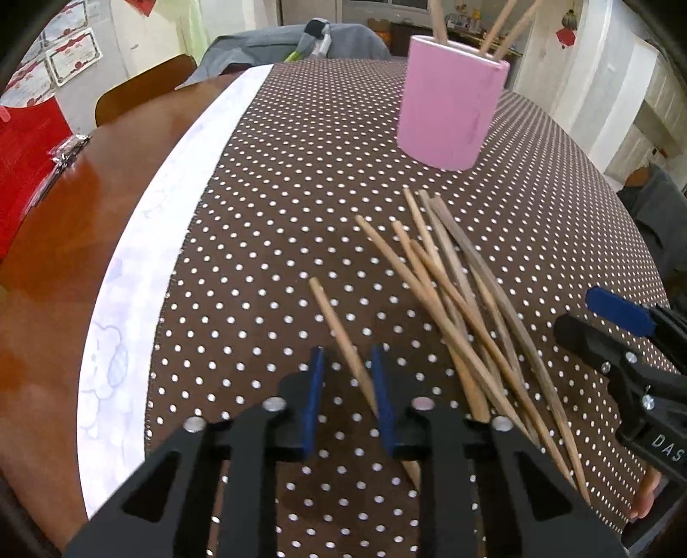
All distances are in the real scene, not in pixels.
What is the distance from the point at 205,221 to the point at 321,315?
4.37 inches

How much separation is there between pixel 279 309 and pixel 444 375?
0.301 ft

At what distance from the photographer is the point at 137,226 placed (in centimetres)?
16.5

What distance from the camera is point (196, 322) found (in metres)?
0.13

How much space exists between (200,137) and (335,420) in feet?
0.99

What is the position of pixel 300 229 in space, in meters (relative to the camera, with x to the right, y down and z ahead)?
(-0.028, -0.036, 0.162)

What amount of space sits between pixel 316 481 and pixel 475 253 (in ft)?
0.51

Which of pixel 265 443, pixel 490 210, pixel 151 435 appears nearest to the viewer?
pixel 265 443

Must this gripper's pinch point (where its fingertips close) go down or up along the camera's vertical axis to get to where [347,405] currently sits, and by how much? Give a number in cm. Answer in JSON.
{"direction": "down", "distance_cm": 2.0}

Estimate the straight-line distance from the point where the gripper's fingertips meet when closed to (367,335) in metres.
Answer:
0.02

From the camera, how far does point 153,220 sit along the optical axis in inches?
6.56

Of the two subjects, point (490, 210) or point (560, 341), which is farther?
point (490, 210)

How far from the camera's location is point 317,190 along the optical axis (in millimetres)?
179

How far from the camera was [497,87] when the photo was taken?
0.400 feet

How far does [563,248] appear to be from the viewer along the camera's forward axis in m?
0.17

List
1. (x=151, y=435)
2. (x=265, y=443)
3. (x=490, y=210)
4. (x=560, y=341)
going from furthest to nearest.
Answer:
1. (x=490, y=210)
2. (x=560, y=341)
3. (x=151, y=435)
4. (x=265, y=443)

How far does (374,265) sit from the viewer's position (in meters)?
0.15

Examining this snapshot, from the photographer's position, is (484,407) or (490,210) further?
(490,210)

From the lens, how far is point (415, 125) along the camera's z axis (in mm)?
180

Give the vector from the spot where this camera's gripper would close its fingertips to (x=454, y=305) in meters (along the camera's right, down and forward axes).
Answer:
(0.060, -0.024, 0.007)

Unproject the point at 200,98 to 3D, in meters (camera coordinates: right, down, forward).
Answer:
(-0.244, -0.319, 0.310)

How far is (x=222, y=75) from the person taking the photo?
380mm

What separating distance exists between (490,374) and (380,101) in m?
0.31

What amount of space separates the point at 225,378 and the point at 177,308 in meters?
0.05

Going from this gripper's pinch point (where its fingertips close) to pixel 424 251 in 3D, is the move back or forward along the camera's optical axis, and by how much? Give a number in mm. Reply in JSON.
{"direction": "forward", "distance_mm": 21}

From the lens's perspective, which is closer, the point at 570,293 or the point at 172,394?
the point at 172,394

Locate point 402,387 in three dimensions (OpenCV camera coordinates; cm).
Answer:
(2.0, 3.6, 8.9)
